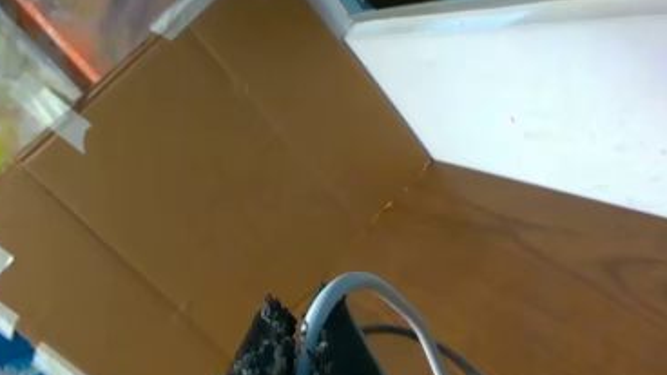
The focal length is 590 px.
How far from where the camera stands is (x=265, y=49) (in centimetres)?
113.4

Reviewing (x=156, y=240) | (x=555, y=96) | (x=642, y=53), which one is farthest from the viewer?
(x=156, y=240)

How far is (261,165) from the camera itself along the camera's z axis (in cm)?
117.3

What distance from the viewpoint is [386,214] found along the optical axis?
130.0 centimetres

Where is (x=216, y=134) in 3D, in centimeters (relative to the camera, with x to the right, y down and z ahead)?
(-22.7, -10.2, 112.1)

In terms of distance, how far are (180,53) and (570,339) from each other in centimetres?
78.3

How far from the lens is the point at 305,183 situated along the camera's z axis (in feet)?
4.013

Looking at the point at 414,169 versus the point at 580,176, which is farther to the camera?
the point at 414,169

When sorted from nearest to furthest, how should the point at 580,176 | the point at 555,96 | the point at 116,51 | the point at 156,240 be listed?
the point at 555,96
the point at 580,176
the point at 116,51
the point at 156,240

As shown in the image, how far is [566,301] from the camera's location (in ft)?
2.874

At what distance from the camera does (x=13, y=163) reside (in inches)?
38.20

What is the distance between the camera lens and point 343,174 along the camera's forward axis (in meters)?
1.258

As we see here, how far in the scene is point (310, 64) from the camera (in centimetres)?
118.1

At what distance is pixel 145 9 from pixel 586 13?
0.727m

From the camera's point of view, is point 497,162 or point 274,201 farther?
point 274,201

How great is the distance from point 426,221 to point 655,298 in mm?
463

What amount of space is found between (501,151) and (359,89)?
0.325 metres

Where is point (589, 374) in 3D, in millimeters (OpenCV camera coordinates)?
(316, 229, 781)

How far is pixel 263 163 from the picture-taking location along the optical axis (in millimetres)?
1174

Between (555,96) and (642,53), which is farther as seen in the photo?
(555,96)

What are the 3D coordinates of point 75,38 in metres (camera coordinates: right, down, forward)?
(-0.452, -0.259, 0.977)

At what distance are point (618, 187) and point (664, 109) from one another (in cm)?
22.0

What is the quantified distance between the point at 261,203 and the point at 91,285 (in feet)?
1.164
